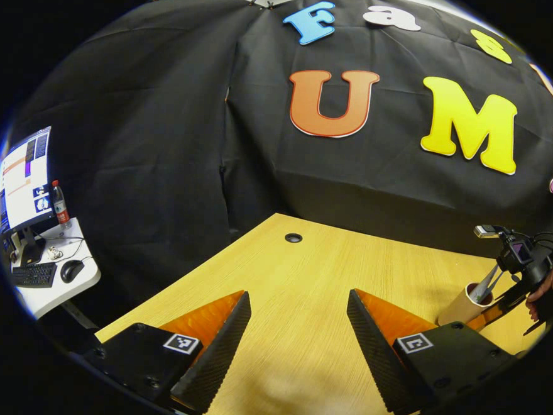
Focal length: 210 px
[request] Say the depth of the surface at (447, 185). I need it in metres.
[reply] Its depth is about 0.430 metres.
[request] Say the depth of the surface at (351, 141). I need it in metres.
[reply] Its depth is about 0.547 metres.
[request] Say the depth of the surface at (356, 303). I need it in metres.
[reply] Its depth is about 0.118 metres.
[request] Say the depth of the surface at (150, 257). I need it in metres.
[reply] Its depth is about 0.655 metres.
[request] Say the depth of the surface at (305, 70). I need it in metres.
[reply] Its depth is about 0.541 metres.
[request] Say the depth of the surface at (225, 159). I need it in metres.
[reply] Its depth is about 0.743 metres.
